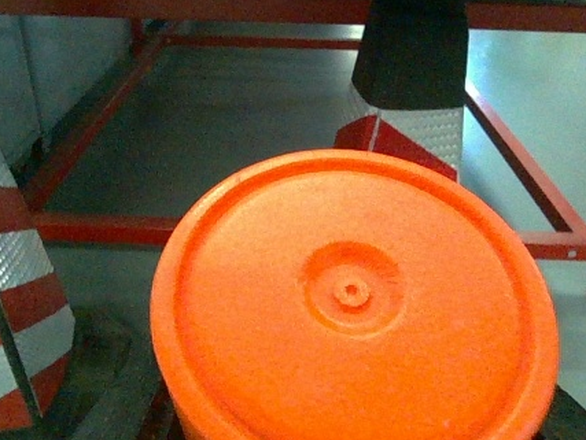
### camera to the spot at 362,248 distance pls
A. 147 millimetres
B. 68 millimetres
B

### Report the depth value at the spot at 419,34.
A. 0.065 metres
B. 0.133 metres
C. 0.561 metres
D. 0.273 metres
C

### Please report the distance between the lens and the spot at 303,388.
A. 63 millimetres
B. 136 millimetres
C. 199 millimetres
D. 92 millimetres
A

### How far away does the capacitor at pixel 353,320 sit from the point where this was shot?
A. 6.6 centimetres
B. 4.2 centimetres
A

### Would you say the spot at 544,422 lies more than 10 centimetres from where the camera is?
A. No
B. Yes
A

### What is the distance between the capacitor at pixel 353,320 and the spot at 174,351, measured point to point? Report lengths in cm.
2.1 centimetres.

